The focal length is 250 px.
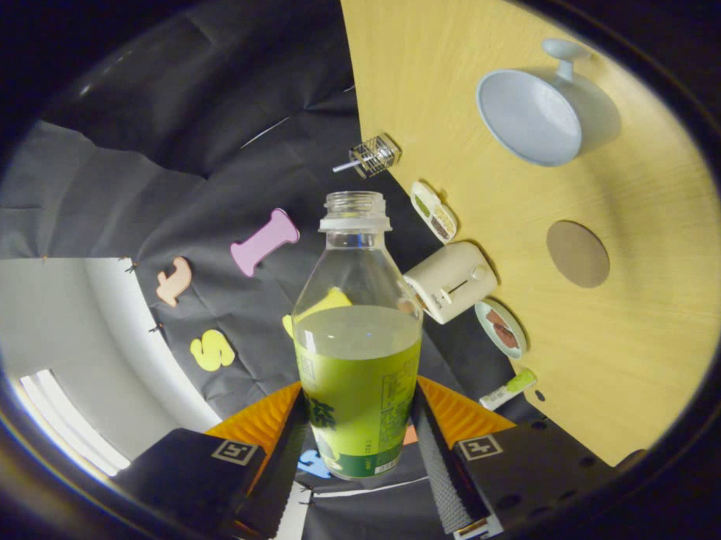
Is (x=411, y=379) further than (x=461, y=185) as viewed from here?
No

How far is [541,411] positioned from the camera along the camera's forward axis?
2.161ft

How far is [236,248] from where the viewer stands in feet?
2.933

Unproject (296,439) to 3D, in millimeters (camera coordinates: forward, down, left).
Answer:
(85, 87, 29)

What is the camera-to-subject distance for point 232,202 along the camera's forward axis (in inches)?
34.78

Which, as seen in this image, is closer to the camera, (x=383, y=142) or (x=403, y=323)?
(x=403, y=323)

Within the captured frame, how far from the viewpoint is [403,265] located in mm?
800

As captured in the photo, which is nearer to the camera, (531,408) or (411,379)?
(411,379)

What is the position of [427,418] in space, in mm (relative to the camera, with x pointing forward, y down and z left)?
(87, 73, -29)

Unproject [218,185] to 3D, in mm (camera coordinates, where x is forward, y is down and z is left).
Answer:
(882, -414, 596)

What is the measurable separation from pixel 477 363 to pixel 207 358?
3.607 feet

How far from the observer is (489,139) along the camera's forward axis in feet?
0.884

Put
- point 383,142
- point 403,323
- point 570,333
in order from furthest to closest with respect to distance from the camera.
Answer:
point 383,142 → point 570,333 → point 403,323

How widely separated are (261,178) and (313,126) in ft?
1.040

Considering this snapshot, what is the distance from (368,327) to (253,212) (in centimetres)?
93.1

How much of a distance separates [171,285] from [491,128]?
49.62 inches

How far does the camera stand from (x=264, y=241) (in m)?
0.879

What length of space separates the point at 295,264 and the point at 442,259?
50.2cm

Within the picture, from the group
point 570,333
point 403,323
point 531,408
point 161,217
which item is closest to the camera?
point 403,323

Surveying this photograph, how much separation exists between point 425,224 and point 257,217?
0.610 meters

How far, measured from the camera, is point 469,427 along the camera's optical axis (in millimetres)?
74

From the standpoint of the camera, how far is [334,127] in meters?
0.819

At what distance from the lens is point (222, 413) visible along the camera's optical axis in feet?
2.951
